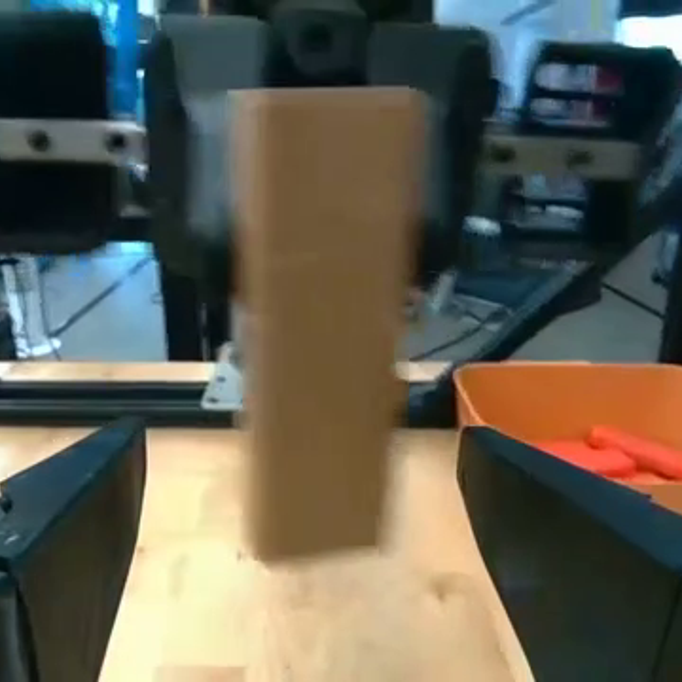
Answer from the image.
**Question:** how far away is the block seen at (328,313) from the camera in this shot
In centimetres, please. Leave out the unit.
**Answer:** 9.8

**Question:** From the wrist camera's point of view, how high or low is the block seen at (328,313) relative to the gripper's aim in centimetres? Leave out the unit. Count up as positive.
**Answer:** 2.7

